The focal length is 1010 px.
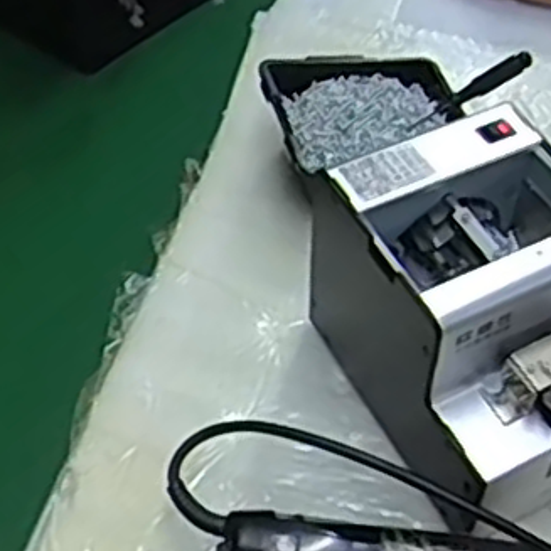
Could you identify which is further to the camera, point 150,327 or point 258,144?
point 258,144

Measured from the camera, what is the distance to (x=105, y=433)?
0.603 m

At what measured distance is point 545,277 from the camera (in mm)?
498

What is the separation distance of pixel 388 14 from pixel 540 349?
446 mm

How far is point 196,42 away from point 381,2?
0.165 m

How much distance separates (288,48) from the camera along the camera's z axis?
33.40 inches

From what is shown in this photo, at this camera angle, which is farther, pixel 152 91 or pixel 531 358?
pixel 152 91

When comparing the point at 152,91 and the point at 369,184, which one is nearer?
the point at 369,184

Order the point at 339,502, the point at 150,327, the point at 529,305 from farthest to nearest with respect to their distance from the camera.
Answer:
1. the point at 150,327
2. the point at 339,502
3. the point at 529,305

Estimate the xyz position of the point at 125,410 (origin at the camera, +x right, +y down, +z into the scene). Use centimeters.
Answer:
(-9.0, 8.1, 61.4)

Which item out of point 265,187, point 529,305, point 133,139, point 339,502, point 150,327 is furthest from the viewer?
point 133,139

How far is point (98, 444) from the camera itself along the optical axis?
0.598 m

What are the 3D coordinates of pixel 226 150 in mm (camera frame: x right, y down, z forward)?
(-36, -93, 762)

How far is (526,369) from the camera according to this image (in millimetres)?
515

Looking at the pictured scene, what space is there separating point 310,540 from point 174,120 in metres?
0.439

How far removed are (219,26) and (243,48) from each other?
3.5 centimetres

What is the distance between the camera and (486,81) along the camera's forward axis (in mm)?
702

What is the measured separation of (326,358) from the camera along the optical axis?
0.641m

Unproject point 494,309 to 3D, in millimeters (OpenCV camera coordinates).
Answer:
(108, 17, 492)

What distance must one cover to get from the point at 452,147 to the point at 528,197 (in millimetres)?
68

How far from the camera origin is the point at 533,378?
510 millimetres

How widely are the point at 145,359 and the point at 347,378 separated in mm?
127

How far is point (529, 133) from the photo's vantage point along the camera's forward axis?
0.561 meters
